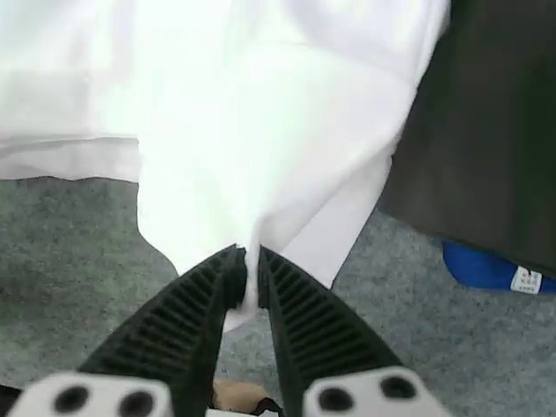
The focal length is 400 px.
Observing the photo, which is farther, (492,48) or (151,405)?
(492,48)

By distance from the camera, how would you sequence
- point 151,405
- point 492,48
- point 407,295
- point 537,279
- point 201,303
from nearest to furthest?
point 151,405, point 201,303, point 492,48, point 537,279, point 407,295

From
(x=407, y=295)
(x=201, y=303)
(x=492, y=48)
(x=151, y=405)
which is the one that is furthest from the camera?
(x=407, y=295)

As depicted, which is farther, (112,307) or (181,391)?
(112,307)

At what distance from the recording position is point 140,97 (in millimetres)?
209

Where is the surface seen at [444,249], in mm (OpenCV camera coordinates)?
(95, 23, 231)

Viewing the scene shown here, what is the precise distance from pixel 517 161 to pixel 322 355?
15.4cm

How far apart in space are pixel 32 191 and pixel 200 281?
0.175 meters

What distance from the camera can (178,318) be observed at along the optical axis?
9.4 cm

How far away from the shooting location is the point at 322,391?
0.245ft

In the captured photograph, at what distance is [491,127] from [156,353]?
0.177 m

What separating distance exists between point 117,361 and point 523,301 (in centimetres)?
25.8

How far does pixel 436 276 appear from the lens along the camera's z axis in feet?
0.823

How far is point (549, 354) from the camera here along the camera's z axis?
0.894ft

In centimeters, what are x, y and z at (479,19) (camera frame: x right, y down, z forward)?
(9.0, -8.5, 18.0)

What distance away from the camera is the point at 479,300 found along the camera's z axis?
10.12 inches

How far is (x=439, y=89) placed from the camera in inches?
7.57

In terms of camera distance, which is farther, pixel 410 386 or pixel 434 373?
pixel 434 373

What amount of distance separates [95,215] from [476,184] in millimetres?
209

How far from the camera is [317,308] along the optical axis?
10.2 cm

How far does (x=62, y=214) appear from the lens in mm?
238

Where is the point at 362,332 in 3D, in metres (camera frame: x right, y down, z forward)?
(0.020, 0.029, 0.093)

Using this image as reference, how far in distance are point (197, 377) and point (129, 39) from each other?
0.176 metres
